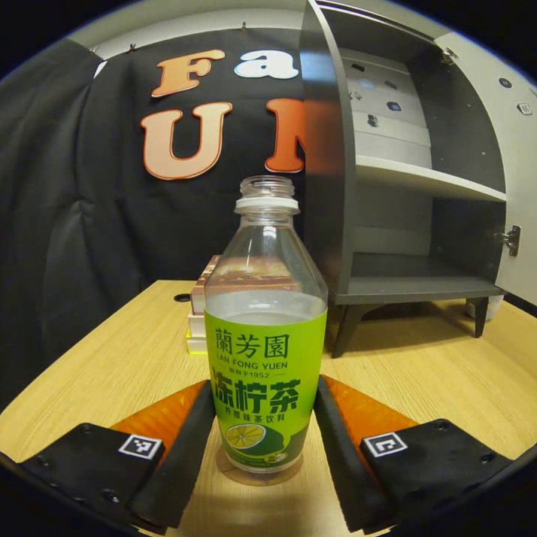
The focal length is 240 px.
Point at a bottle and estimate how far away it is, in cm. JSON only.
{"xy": [265, 288], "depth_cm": 10.1}
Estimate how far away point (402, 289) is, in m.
0.300
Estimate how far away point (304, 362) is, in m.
0.103
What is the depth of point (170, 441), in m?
0.071
